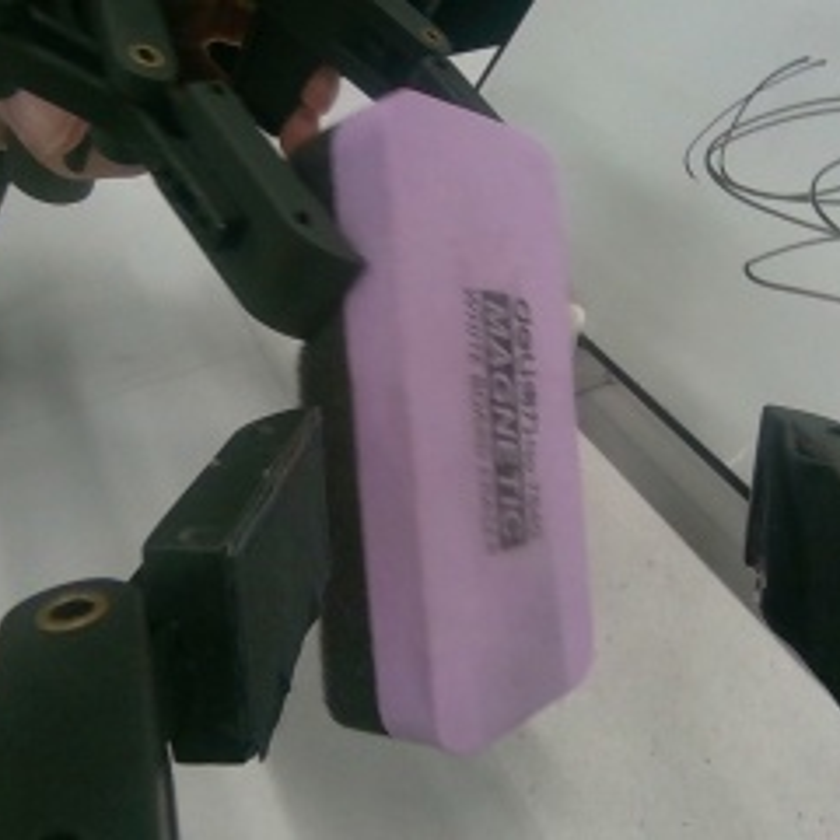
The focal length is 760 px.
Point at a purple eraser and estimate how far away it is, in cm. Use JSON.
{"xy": [442, 180], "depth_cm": 13.0}
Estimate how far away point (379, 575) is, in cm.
12.3
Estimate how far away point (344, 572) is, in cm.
12.6
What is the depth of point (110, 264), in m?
0.335
